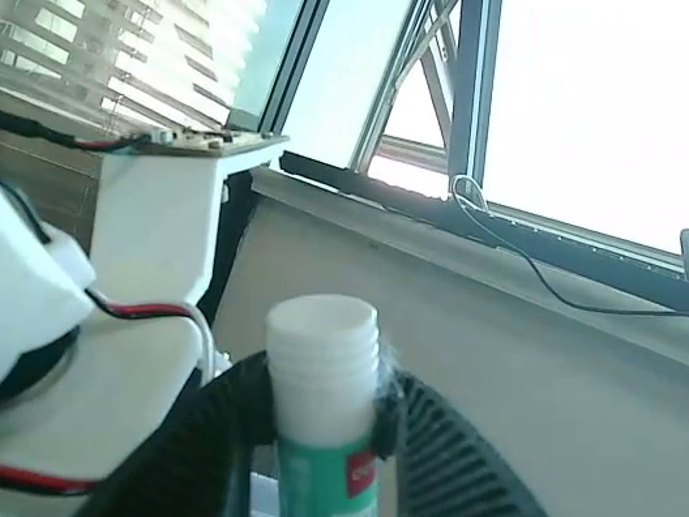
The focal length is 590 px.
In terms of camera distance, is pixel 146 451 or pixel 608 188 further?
pixel 608 188

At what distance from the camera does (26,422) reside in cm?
10.7

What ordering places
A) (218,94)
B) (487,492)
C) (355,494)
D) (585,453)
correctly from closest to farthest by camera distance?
(487,492) < (355,494) < (585,453) < (218,94)

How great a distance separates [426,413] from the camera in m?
0.106

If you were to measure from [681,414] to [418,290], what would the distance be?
0.231 metres

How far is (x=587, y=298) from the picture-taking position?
41.5 cm

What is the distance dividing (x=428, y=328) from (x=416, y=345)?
20 millimetres

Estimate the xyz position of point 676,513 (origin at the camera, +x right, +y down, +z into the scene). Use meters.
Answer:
(0.222, 0.171, 0.390)

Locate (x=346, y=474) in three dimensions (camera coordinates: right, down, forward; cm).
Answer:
(0.0, 4.1, 11.2)

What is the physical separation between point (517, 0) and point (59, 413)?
0.890 m

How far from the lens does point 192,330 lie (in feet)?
0.416

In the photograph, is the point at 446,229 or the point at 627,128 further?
the point at 627,128

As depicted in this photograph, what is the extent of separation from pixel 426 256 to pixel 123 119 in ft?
1.210

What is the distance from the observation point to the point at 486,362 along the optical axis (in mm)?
490

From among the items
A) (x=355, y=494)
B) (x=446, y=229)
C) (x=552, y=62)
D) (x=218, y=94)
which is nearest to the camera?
(x=355, y=494)

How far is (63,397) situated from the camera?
11.1cm

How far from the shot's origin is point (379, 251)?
1.893 ft

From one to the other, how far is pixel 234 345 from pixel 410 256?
0.262 metres

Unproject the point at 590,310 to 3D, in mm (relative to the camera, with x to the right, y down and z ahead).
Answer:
(167, 35, 396)

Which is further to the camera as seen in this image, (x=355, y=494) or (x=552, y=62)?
(x=552, y=62)

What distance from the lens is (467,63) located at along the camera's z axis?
0.907 meters

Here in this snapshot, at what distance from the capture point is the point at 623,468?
0.414 m

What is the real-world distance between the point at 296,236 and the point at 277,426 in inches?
21.48
